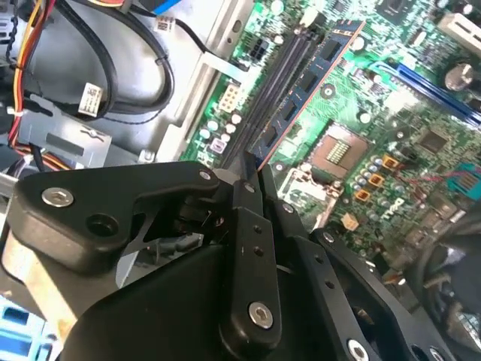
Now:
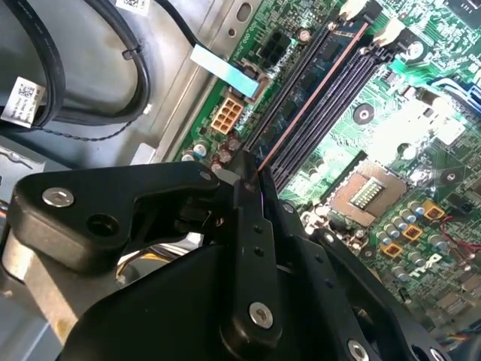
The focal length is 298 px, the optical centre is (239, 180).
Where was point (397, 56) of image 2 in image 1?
[346, 48]
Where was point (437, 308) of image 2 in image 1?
[407, 244]
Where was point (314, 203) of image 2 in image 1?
[299, 162]
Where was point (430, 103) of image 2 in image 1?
[373, 80]
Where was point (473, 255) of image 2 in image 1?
[425, 195]
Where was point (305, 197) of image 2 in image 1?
[292, 157]
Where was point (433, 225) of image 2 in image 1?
[393, 174]
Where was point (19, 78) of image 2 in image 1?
[87, 83]
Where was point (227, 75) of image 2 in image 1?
[228, 71]
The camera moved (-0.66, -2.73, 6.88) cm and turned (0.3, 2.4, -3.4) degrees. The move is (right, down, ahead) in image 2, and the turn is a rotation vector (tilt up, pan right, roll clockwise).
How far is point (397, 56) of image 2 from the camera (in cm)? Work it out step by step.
Match in image 1: (346, 48)
Lens distortion: small
Corrected for the turn = (346, 48) rotated by (-0.3, -2.4, 3.4) degrees = (339, 58)
Shift in x = 339 - 397 = -58 px
Pixels from centre = 339 - 239 = 100 px
Depth = (focal length · move right - pixels from centre · move ahead) / shift = (298 · (-0.66) - 100 · 6.88) / (-58) = (-196.68 - 688) / (-58) = -884.68 / (-58) = 15.3 cm
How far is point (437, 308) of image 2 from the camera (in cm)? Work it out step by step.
Match in image 1: (407, 244)
Lens distortion: small
Corrected for the turn = (407, 244) rotated by (-0.3, -2.4, 3.4) degrees = (387, 253)
Shift in y = 253 - 308 = -55 px
Pixels from centre = 253 - 180 = 73 px
Depth = (focal length · move down - pixels from centre · move ahead) / shift = (298 · (-2.73) - 73 · 6.88) / (-55) = (-813.54 - 502.24) / (-55) = -1315.78 / (-55) = 23.9 cm
